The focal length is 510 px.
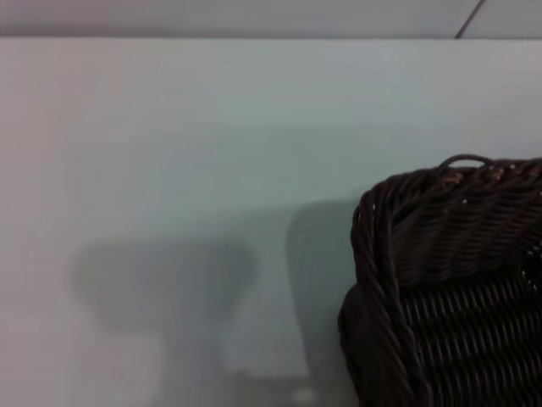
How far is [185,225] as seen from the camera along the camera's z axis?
1.402ft

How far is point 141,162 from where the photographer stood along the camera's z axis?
0.45 meters

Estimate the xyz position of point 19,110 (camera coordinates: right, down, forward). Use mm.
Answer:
(-215, -83, 455)

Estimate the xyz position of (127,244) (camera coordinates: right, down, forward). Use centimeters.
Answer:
(-10.9, 3.1, 41.1)

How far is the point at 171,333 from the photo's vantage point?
38.4cm

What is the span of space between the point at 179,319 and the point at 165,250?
0.187 feet

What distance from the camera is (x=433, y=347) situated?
1.316 feet

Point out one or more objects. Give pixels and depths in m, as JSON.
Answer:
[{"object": "brown basket", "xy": [440, 281], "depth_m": 0.432}]

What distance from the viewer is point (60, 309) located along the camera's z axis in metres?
0.38

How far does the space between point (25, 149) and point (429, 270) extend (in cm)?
35.1

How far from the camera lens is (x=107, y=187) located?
1.417 ft

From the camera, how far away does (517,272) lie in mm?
450

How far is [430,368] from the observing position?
39.2 cm

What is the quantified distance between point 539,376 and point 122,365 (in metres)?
0.32

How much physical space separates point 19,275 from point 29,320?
0.04m
